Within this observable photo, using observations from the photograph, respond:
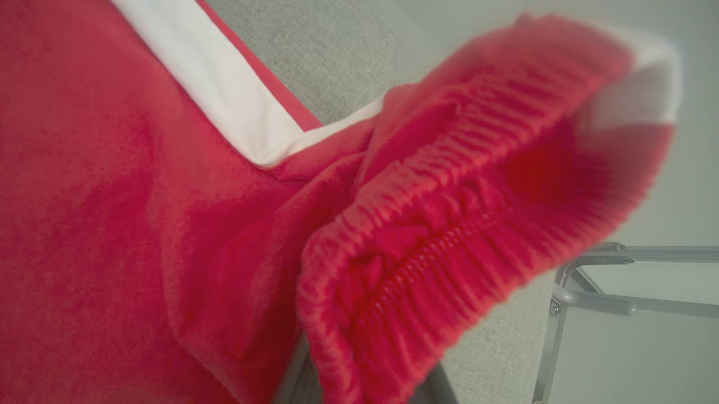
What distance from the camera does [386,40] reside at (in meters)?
0.177

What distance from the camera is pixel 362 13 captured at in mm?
175
